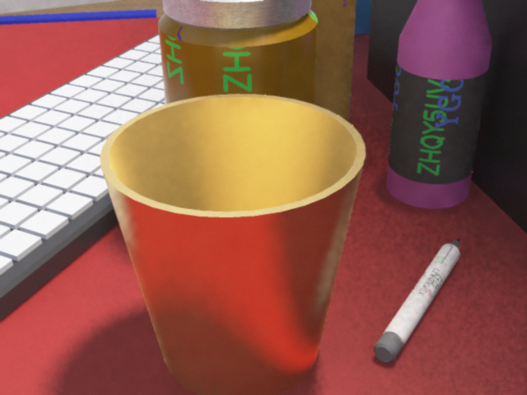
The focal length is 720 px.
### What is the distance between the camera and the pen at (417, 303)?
304 mm.

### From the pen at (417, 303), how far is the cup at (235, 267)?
110 mm.

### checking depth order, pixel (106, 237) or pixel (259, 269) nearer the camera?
Pixel (259, 269).

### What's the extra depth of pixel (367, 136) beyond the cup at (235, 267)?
234 mm.

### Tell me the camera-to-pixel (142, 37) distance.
628 mm.

